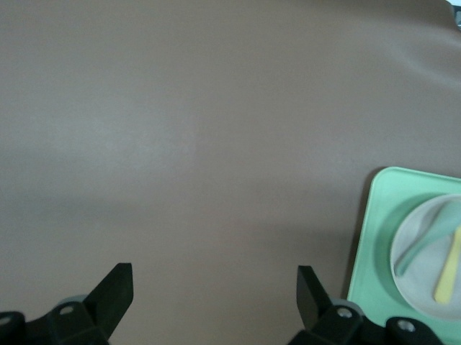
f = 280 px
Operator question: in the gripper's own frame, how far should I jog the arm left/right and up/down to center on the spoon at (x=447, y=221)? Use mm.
The sideways and vertical offset from the gripper's axis to the spoon at (x=447, y=221) is 352 mm right and 34 mm down.

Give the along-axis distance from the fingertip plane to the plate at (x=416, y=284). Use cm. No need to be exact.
Only counting the approach direction, the plate at (x=416, y=284) is forward of the fingertip plane by 28 cm.

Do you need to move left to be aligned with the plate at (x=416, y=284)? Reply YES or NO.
NO

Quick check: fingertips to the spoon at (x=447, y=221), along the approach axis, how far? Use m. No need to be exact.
The along-axis distance from the fingertips to the spoon at (x=447, y=221) works out to 0.28 m.

